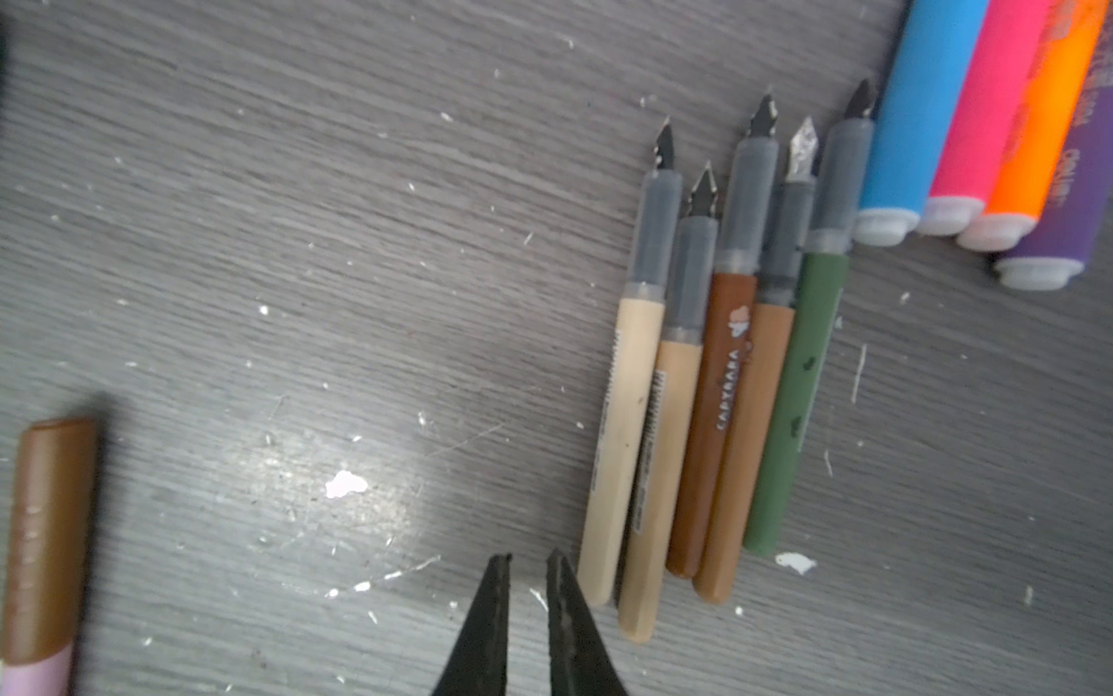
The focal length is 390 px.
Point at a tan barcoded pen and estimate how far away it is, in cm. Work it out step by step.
Pixel: (693, 254)
Endpoints: (630, 639), (710, 168)
Apparent size = sqrt((710 - 630)^2 + (639 - 168)^2) = 478 px
Actual size: about 12.3 cm
Depth = focal length * actual size / apparent size = 390 * 12.3 / 478 = 10.0 cm
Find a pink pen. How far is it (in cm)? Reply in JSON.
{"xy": [983, 107], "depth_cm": 9.8}
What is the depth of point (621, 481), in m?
0.10
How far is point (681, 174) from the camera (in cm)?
10.9
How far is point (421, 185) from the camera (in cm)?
10.5
